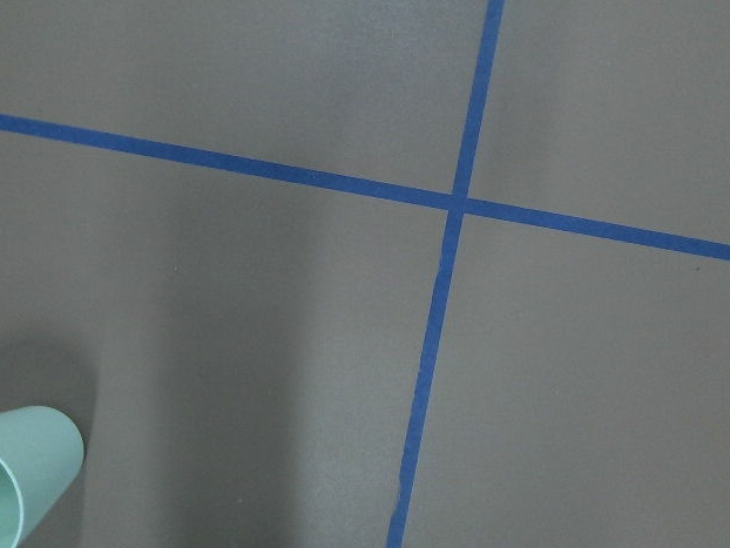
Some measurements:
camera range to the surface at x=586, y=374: 35.5 centimetres
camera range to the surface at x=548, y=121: 34.7 centimetres
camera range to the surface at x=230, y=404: 35.1 centimetres
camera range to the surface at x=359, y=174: 34.6 centimetres
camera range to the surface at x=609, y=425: 35.7 centimetres
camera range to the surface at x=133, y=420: 35.0 centimetres
